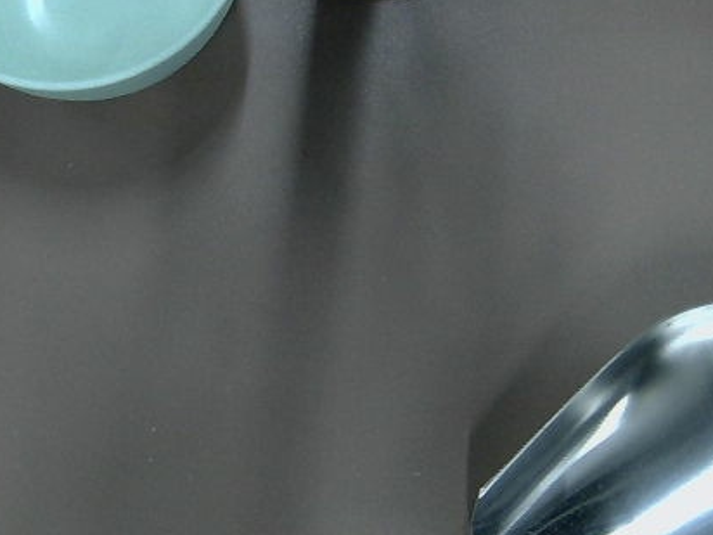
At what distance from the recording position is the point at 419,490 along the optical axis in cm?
31.7

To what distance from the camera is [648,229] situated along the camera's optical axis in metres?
0.336

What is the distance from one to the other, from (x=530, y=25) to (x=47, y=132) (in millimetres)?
210

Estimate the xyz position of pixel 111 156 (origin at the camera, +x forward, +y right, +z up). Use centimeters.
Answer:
(33.0, -10.3, 4.7)

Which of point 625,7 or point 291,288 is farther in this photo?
point 625,7

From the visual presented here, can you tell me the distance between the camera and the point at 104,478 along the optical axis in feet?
1.022

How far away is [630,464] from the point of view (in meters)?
0.306

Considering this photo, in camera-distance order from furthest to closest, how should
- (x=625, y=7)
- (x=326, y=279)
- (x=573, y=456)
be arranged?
1. (x=625, y=7)
2. (x=326, y=279)
3. (x=573, y=456)

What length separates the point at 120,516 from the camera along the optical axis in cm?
31.0

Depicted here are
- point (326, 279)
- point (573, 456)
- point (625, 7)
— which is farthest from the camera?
point (625, 7)

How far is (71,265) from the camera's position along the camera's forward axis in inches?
12.71

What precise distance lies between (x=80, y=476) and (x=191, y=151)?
5.52 inches

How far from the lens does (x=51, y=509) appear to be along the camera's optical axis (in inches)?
12.16

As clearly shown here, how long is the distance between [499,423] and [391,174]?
109 mm

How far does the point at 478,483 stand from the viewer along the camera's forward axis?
0.318 metres

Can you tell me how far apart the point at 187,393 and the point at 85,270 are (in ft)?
0.218

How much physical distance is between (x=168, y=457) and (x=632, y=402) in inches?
7.04

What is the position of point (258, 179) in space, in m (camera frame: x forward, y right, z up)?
(0.332, -0.041, 0.037)

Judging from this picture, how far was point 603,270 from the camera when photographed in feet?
1.092

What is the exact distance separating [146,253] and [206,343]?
4.5 cm

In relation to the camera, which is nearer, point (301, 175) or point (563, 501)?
point (563, 501)

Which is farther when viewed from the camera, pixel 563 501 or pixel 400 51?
pixel 400 51

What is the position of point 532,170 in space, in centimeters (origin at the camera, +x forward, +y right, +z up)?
(33.7, 7.2, 4.0)
